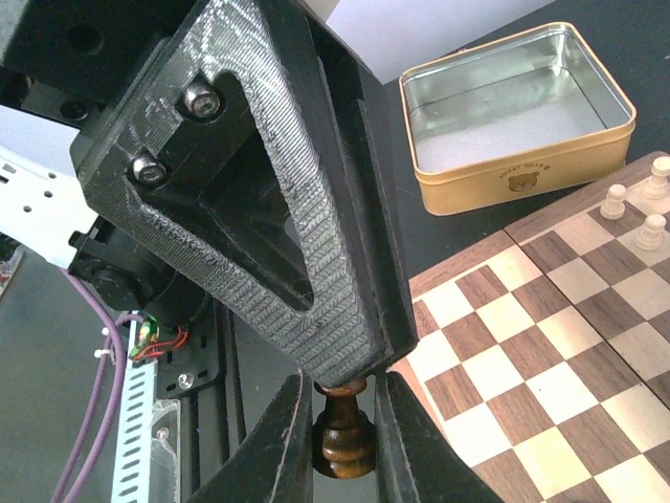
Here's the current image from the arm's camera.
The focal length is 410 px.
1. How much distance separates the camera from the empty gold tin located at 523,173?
It's 358mm away.
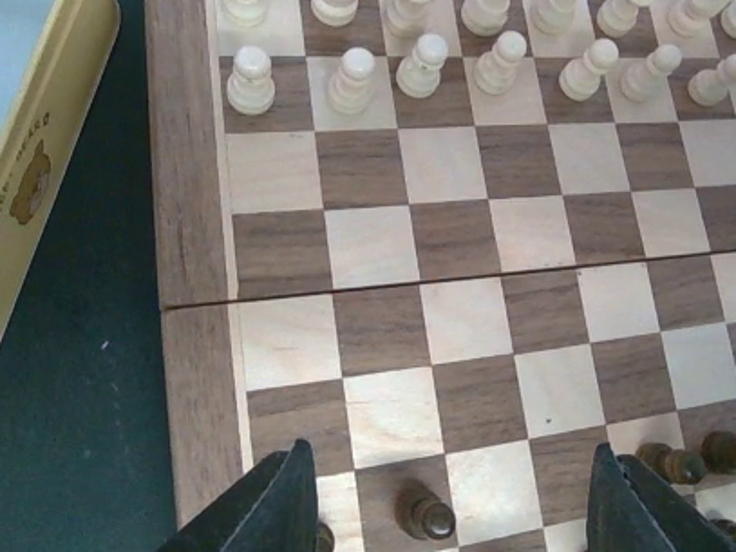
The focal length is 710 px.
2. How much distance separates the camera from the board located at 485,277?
It's 253mm away.
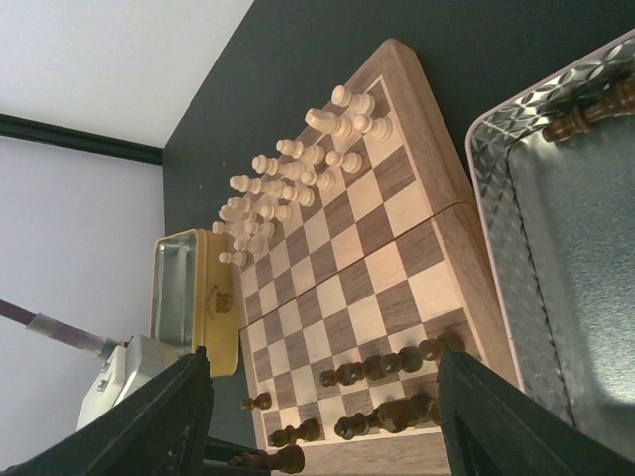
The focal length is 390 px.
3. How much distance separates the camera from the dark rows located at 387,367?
It's 228mm away.
